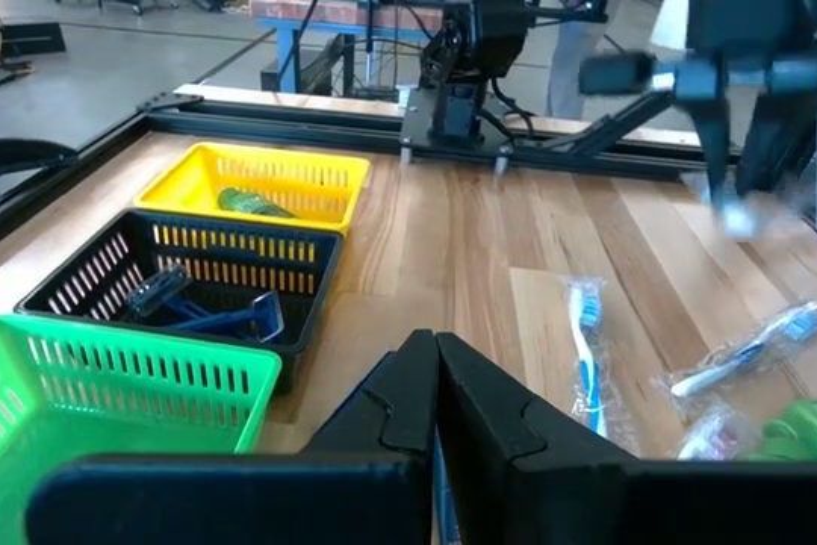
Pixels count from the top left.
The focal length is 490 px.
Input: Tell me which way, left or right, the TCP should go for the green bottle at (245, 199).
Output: left
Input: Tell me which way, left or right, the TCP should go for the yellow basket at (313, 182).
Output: left
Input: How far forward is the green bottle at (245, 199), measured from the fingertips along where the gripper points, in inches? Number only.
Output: 12
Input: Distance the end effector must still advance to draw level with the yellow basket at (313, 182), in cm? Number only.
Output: 34
